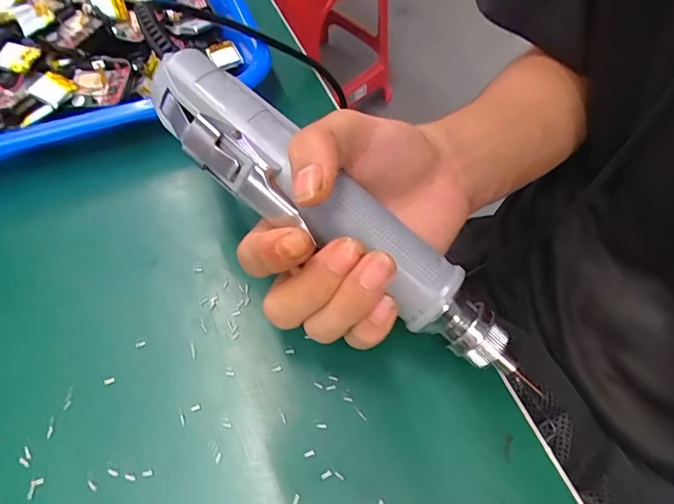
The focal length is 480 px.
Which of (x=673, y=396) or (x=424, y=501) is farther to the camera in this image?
(x=673, y=396)

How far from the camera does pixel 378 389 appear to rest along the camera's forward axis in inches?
8.84

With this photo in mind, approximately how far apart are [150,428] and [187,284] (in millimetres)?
73

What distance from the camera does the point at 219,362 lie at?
22.9cm

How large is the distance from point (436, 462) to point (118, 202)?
0.701 feet

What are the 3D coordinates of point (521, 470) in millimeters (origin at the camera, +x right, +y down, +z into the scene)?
(81, 97, 212)

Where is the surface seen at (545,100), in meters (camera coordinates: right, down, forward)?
(0.145, -0.105, 0.334)

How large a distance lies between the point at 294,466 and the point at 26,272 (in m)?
0.173

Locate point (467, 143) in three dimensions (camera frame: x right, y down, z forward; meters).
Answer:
(0.074, -0.061, 0.270)

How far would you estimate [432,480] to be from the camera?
0.683 feet

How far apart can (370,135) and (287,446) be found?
0.468ft

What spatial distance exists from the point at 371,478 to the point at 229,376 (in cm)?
7.9

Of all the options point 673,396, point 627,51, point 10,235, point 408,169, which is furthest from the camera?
point 673,396

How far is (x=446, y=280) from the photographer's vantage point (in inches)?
7.92

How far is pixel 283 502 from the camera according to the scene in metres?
0.201

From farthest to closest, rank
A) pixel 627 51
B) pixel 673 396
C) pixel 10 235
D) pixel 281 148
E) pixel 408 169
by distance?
1. pixel 673 396
2. pixel 627 51
3. pixel 10 235
4. pixel 408 169
5. pixel 281 148

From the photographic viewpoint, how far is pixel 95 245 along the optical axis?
0.859 ft

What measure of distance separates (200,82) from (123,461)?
0.165 metres

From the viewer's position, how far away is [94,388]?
0.730 feet

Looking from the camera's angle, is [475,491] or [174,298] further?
[174,298]

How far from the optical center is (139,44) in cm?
31.7

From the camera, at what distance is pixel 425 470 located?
0.209m

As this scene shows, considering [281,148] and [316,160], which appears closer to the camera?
[316,160]
